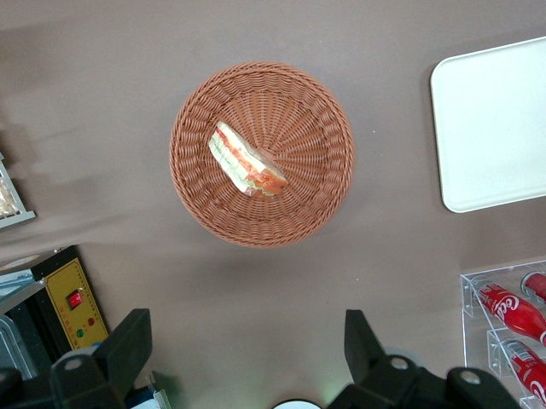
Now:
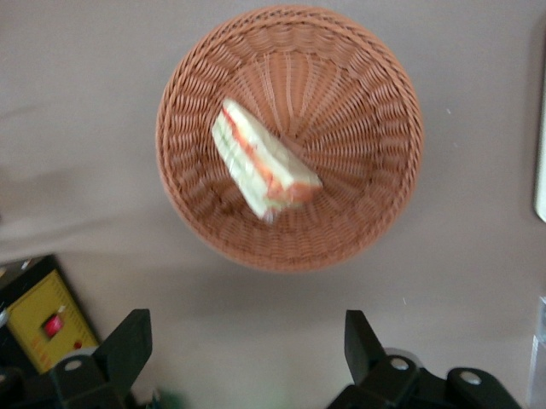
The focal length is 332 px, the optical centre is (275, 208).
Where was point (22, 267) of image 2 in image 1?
[54, 251]
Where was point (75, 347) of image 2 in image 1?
[88, 322]
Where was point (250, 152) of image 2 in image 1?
[236, 153]
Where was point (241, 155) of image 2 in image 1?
[229, 155]
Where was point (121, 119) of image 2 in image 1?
[141, 137]
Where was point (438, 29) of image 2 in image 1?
[361, 78]
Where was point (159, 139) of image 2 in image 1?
[172, 147]
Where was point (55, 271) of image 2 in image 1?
[76, 259]
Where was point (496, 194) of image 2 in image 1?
[414, 191]
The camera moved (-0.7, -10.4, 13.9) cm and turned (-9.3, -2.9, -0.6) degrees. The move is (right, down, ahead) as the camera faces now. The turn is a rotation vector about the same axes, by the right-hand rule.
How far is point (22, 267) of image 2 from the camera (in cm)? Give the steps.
In image 1: (54, 251)
Lens distortion: small
Without the rotation = (54, 251) rotated by (9.3, 2.9, 0.6) degrees = (79, 194)
Parallax in y = 194 − 267 = -73 px
Pixels from centre = 194 − 208 = -14 px
Depth = (focal length × move down − pixels from centre × move ahead) / parallax = (332 × (-10.4) − (-14) × 13.9) / (-73) = (-3452.8 − (-194.6)) / (-73) = -3258.2 / (-73) = 44.6 cm
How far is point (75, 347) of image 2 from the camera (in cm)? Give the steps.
In image 1: (88, 322)
Lens distortion: small
Without the rotation = (88, 322) rotated by (9.3, 2.9, 0.6) degrees = (116, 261)
Parallax in y = 261 − 347 = -86 px
Pixels from centre = 261 − 208 = 53 px
Depth = (focal length × move down − pixels from centre × move ahead) / parallax = (332 × (-10.4) − 53 × 13.9) / (-86) = (-3452.8 − 736.7) / (-86) = -4189.5 / (-86) = 48.7 cm
